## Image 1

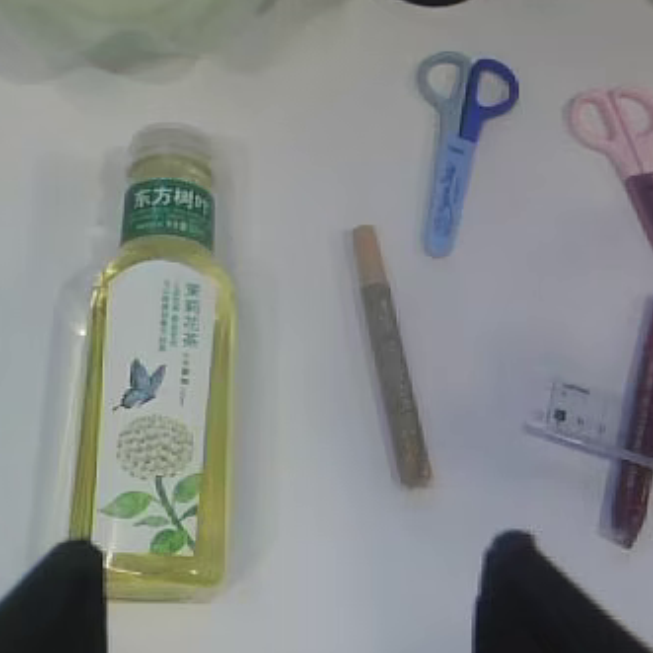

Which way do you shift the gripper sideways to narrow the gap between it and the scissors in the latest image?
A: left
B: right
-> B
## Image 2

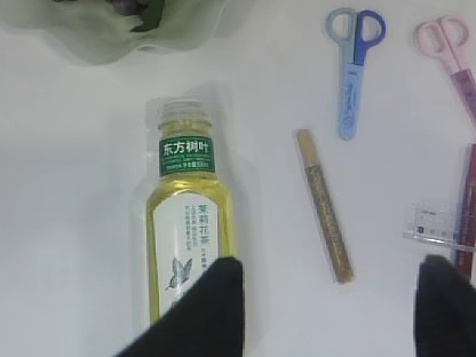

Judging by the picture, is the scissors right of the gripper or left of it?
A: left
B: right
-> B
